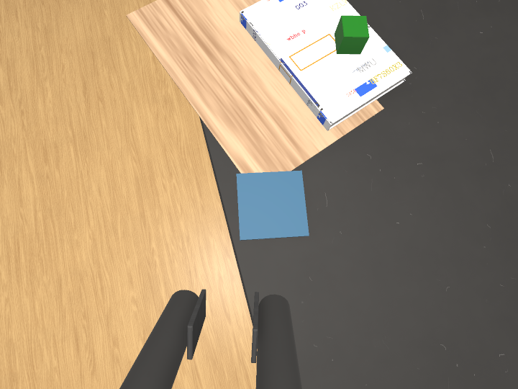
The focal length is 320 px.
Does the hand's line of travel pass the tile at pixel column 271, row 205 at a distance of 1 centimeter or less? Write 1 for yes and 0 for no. 0
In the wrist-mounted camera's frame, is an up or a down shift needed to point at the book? up
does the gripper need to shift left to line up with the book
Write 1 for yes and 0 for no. 0
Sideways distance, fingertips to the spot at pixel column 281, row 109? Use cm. right 3.6 centimeters
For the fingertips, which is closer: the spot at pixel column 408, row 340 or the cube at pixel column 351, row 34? the spot at pixel column 408, row 340
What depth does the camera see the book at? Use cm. 40.9 centimeters
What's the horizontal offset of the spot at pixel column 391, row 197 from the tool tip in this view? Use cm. right 16.7 centimeters
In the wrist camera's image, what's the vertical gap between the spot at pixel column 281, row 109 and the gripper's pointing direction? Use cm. up 9.7 centimeters
